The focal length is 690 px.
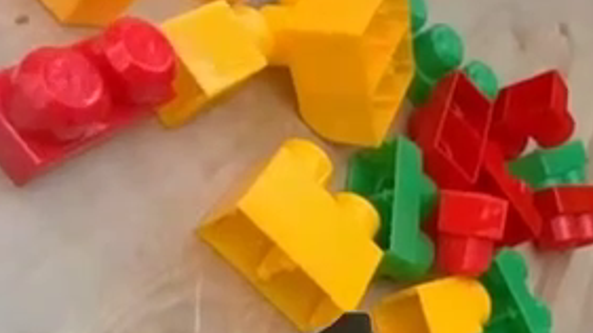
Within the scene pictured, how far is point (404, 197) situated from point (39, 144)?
15.5 cm

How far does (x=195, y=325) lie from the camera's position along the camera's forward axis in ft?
0.88

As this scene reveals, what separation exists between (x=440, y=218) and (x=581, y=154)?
169 millimetres

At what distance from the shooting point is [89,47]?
0.829 feet

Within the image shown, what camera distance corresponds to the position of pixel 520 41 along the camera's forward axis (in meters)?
0.52

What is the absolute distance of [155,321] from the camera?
261mm

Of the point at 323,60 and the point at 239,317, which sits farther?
the point at 323,60

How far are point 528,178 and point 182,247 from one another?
0.24 metres

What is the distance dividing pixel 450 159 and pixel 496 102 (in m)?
0.08

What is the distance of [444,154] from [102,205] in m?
0.17

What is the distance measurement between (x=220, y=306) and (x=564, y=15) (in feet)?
1.50

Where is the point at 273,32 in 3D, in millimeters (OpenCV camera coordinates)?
(-8, -57, 311)

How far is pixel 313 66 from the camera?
316 mm

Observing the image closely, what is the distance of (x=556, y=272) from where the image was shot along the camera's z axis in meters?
0.44

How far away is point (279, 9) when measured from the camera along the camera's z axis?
12.45 inches

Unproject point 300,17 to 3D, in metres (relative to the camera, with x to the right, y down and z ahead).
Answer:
(0.004, -0.064, 0.312)

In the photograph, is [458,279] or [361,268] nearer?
[361,268]

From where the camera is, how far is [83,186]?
0.27 m

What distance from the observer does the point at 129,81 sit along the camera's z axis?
0.25m

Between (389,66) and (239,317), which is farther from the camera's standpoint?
(389,66)

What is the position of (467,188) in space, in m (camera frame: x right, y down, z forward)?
(0.089, 0.011, 0.350)
